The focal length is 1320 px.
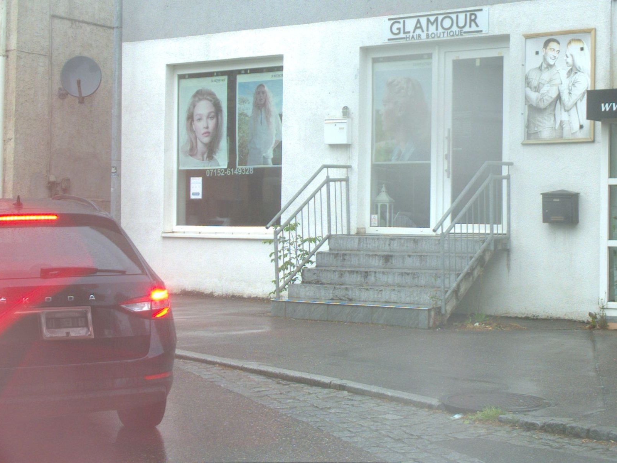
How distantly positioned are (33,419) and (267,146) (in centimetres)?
1086

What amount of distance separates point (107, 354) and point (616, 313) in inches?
325

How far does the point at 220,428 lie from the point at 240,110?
13305mm

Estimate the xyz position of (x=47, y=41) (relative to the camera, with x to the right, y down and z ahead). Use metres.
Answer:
(-4.22, -3.05, 21.28)

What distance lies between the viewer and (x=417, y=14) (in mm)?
16232

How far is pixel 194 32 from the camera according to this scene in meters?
18.5

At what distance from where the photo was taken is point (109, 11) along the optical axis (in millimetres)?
22609

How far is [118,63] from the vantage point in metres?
22.8

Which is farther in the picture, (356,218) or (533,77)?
(356,218)

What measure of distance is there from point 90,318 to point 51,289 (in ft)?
0.88

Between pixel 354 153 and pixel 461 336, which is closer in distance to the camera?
pixel 461 336

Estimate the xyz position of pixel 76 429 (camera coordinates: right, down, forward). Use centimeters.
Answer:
(-127, 108, 723)

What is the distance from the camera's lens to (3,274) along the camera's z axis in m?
7.20

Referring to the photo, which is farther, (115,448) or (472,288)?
(472,288)

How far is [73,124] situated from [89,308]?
49.2 ft

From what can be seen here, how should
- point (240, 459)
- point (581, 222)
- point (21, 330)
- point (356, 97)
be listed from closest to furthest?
point (21, 330) < point (240, 459) < point (581, 222) < point (356, 97)

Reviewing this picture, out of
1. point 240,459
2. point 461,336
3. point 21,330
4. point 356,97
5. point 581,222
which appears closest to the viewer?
point 21,330

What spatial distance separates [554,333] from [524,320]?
45.7 inches

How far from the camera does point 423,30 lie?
1618 centimetres

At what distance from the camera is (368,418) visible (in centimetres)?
928

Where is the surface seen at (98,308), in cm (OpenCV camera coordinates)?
(-116, 42, 732)

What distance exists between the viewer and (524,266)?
1535cm

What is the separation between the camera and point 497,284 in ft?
51.0
